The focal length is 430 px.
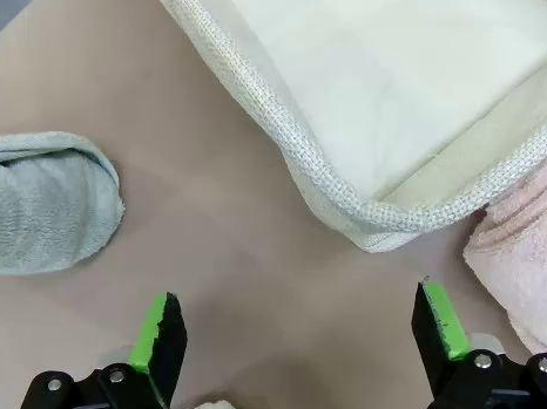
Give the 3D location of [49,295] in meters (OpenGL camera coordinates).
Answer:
(-0.161, -0.067, -0.273)

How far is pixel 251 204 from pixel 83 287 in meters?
0.131

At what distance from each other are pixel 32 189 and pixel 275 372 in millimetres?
170

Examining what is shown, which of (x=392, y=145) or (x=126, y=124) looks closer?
(x=392, y=145)

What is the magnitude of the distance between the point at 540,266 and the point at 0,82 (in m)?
0.395

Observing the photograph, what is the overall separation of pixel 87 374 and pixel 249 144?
7.65 inches

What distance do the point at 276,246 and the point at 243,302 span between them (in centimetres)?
3.9

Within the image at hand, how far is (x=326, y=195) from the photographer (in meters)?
0.110

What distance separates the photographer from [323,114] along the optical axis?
244 millimetres

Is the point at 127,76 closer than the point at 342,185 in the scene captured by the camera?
No

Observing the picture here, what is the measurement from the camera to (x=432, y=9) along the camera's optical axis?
0.235 meters

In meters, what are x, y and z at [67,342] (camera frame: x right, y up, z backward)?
(-0.147, -0.100, -0.268)

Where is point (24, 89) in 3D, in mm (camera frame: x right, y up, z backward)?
(-200, 89, -290)

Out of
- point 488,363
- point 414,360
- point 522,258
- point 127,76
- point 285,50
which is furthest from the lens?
point 127,76

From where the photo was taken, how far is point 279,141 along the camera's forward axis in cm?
11.5

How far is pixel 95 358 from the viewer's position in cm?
26.3

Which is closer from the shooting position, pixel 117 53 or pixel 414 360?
pixel 414 360

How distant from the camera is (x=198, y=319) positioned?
9.98 inches

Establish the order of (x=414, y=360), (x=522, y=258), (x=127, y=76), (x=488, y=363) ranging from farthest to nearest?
(x=127, y=76) > (x=414, y=360) > (x=522, y=258) > (x=488, y=363)

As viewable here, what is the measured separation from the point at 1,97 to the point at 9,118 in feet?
0.080

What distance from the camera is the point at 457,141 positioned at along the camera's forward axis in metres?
0.222

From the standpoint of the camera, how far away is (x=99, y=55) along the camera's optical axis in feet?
0.915

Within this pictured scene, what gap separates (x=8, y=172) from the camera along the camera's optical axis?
0.535ft
